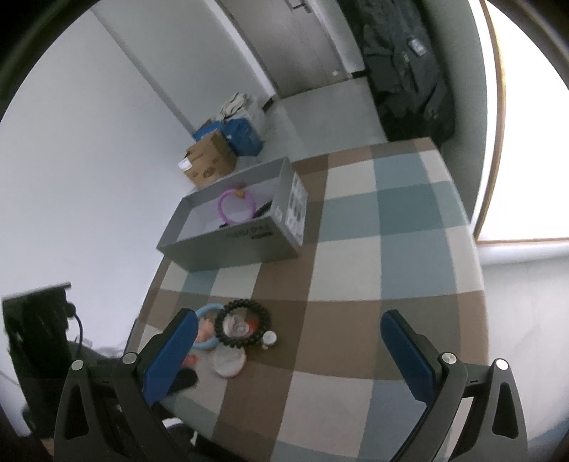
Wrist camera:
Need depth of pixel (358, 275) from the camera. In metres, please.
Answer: 0.181 metres
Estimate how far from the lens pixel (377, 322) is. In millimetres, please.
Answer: 150 millimetres
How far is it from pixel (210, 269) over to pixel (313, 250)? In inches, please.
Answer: 5.6 inches
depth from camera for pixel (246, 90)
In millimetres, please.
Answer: 1727 millimetres
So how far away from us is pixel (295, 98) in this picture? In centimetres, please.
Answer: 195.5 centimetres
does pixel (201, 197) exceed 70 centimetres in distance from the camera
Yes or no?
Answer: no
